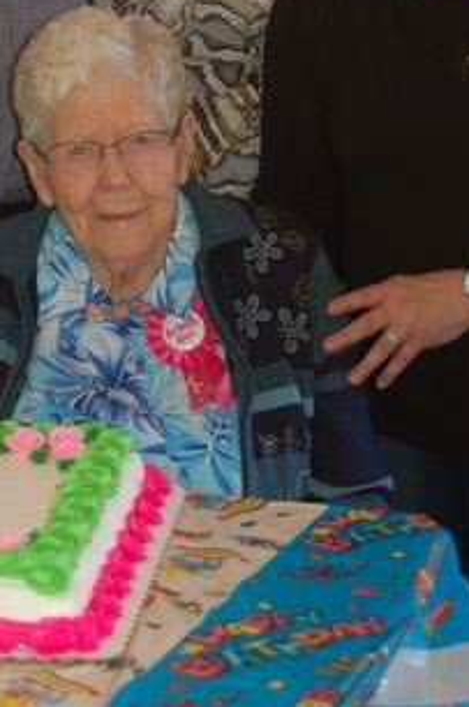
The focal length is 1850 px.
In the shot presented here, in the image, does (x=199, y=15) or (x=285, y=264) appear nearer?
(x=285, y=264)

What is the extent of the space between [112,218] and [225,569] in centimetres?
59

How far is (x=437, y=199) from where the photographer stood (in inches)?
80.4

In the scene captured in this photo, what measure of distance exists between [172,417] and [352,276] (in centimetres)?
37

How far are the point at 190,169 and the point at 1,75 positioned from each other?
0.36 meters

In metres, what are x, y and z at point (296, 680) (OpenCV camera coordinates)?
(0.04, 0.21, 1.21)

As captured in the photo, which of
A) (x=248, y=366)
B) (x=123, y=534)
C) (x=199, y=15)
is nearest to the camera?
(x=123, y=534)

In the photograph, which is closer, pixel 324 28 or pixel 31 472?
pixel 31 472

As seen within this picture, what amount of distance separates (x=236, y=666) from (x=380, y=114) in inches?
38.0

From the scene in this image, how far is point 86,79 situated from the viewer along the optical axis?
1.96m

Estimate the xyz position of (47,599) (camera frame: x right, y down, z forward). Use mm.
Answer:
(-126, 165, 1249)

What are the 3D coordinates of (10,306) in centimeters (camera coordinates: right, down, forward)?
(-23, -5, 192)

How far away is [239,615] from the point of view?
1335 millimetres

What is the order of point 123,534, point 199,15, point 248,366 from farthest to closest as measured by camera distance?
point 199,15 > point 248,366 > point 123,534

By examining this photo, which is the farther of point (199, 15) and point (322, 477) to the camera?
point (199, 15)

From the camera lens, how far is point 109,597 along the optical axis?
1.32 metres

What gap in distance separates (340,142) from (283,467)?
423 mm

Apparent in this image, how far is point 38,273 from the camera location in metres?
1.94

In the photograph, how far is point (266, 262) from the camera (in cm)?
196

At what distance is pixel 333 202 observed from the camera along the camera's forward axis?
2.19 m

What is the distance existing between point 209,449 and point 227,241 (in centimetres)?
24

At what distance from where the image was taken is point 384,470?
6.62ft

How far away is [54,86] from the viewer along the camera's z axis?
1.97 meters
